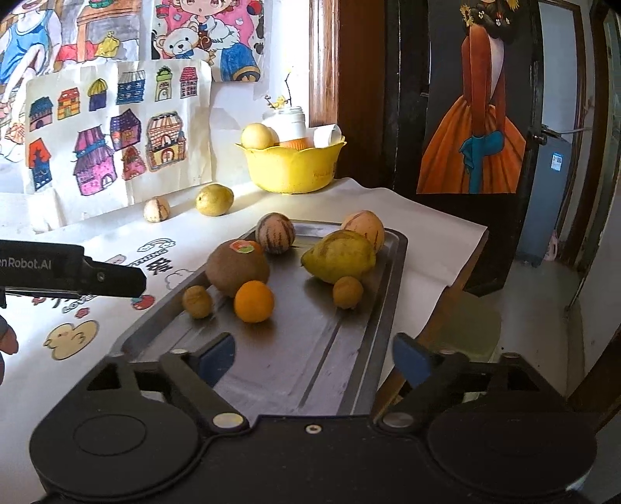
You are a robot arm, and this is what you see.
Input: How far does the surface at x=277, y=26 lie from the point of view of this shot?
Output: about 19.1 in
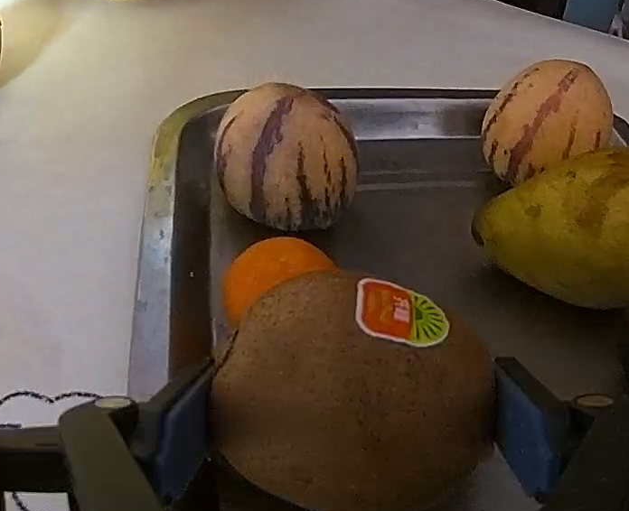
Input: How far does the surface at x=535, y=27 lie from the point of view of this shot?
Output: about 16.5 in
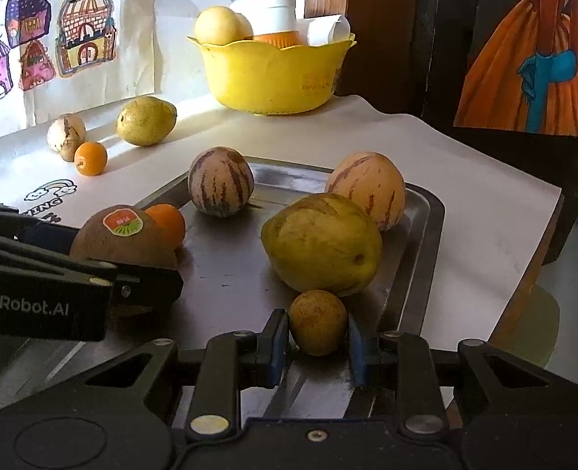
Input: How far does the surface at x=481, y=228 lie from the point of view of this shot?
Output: about 10.1 in
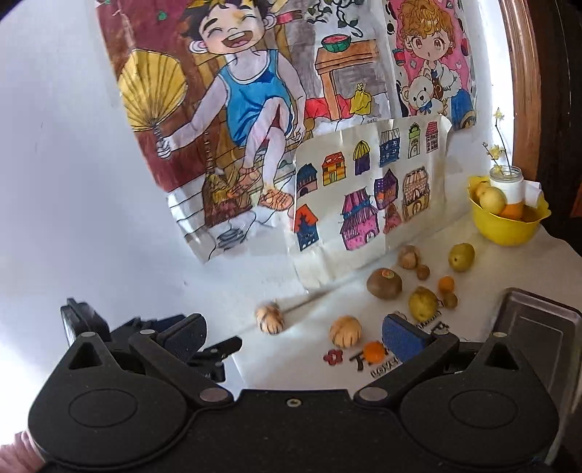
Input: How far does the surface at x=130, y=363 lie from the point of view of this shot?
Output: about 2.8 in
